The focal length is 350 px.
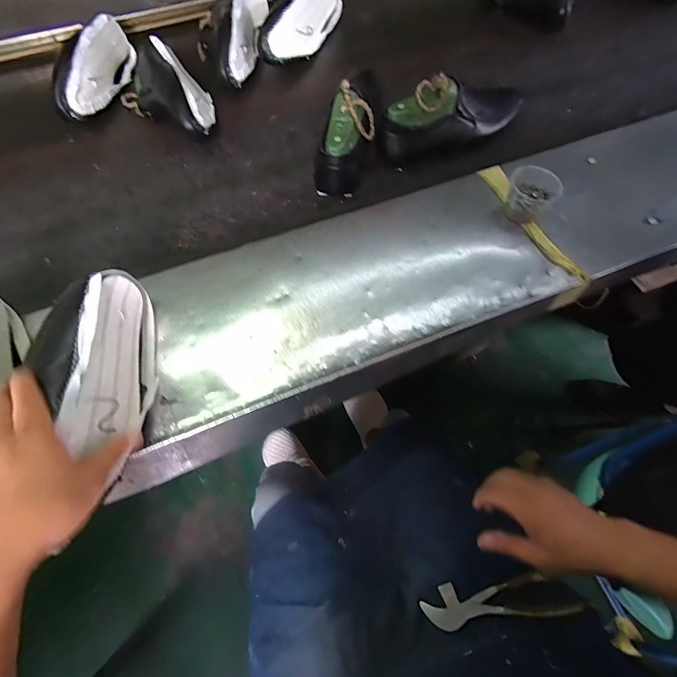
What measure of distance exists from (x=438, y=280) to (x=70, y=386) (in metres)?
0.414

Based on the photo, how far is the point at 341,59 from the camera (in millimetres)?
729

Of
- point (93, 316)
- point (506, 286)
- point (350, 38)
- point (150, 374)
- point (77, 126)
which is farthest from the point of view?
point (350, 38)

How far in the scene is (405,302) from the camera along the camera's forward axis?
1.475ft

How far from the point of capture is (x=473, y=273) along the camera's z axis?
461mm

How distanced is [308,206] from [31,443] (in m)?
0.459

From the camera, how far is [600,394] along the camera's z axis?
108.6cm

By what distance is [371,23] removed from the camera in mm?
801

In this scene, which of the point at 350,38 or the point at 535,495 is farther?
the point at 350,38

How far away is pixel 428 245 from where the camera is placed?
0.485m

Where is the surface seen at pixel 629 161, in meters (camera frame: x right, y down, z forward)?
(0.570, -0.348, 0.696)

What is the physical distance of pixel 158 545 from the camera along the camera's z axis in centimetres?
94.6

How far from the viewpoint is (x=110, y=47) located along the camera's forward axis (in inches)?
27.26

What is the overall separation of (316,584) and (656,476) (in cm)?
54.2

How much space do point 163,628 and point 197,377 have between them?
866 mm

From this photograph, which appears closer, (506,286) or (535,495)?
(535,495)

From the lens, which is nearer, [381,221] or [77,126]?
[381,221]

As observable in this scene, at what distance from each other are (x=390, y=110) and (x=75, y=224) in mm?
519

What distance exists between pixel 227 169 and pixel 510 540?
0.671 meters

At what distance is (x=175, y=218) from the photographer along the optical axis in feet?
1.839

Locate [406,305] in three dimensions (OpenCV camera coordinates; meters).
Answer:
(0.086, -0.041, 0.448)

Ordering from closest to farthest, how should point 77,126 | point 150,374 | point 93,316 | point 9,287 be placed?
point 93,316 < point 150,374 < point 9,287 < point 77,126

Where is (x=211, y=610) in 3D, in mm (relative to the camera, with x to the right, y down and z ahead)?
(-325, 695, 908)
